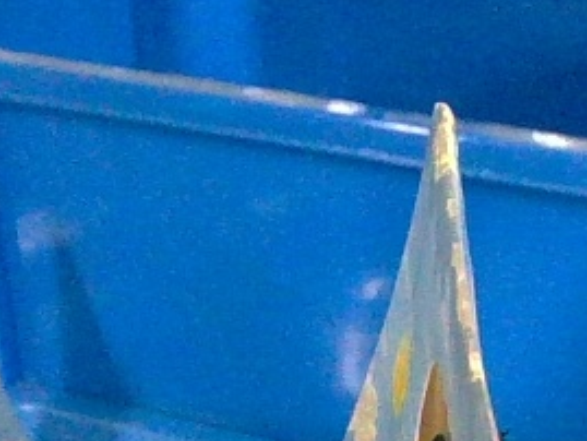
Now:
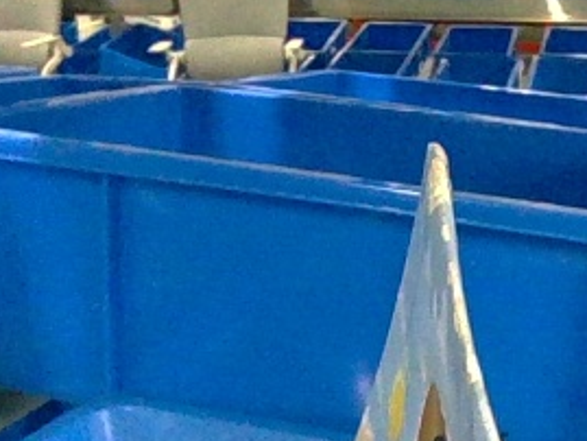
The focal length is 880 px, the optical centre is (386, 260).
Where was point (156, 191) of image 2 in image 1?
[32, 117]
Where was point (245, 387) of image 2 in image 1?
[184, 387]
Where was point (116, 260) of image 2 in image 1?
out of view
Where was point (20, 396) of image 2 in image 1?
out of view
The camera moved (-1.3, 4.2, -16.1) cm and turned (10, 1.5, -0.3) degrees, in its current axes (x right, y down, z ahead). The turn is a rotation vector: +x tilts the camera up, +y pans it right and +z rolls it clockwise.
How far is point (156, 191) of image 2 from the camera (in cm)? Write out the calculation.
Same point in image 1: (32, 117)
Lens distortion: small
With the camera's turn undone = (32, 117) rotated by (-10, -1.5, 0.3) degrees = (10, 269)
Shift in x = 10 - 156 = -146 px
Pixels from centre = 10 - 386 = -376 px
Depth = (focal length * move right - pixels from centre * move ahead) / shift = (880 * (-1.3) - (-376) * (-16.1)) / (-146) = (-1144 - 6053.6) / (-146) = -7197.6 / (-146) = 49.3 cm
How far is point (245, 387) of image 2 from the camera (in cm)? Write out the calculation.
Same point in image 1: (184, 387)
Lens distortion: small
With the camera's turn undone = (184, 387) rotated by (-10, -1.5, 0.3) degrees = (149, 550)
Shift in y = 550 - 387 = 163 px
Pixels from centre = 550 - 260 = 290 px
Depth = (focal length * move down - pixels from centre * move ahead) / shift = (880 * 4.2 - 290 * (-16.1)) / 163 = (3696 - (-4669)) / 163 = 8365 / 163 = 51.3 cm
